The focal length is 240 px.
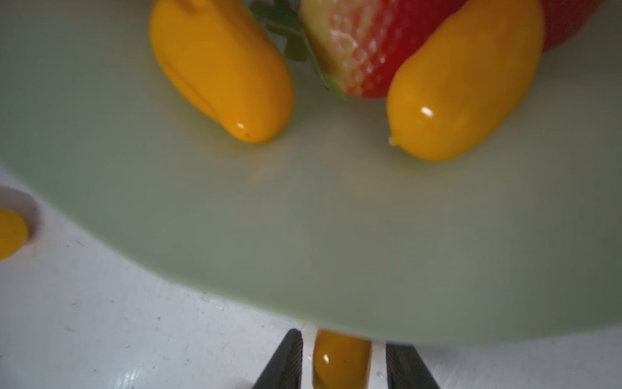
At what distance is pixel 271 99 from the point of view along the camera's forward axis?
61 mm

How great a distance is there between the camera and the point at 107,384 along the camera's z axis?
5.02 inches

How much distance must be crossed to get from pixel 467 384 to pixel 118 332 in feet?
0.54

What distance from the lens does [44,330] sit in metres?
0.13

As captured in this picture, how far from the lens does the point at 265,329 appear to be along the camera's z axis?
0.11 m

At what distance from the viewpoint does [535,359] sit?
0.281 ft

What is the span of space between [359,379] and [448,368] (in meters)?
0.04

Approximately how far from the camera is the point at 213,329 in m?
0.11

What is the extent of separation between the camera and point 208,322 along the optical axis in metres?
0.11

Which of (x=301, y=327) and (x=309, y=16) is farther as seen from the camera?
(x=301, y=327)

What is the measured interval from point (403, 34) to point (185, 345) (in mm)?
146

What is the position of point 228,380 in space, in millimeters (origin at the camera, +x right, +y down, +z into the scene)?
(-40, 84, 113)

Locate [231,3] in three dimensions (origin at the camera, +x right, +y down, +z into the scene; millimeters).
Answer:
(-19, -43, 60)

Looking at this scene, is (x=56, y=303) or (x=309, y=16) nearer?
(x=309, y=16)

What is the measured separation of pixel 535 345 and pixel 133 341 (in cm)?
18.1

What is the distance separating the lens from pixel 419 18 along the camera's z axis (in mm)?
56

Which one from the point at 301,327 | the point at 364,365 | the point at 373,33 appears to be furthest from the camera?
the point at 301,327

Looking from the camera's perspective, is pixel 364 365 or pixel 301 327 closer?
pixel 364 365

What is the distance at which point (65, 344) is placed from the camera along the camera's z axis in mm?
130

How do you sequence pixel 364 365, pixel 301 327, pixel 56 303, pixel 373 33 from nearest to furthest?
pixel 373 33 → pixel 364 365 → pixel 301 327 → pixel 56 303

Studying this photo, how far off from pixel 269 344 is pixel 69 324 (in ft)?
0.36

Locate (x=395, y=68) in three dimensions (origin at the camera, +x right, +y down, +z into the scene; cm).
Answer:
(2.2, -3.1, 6.2)

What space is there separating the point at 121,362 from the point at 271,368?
10.7cm
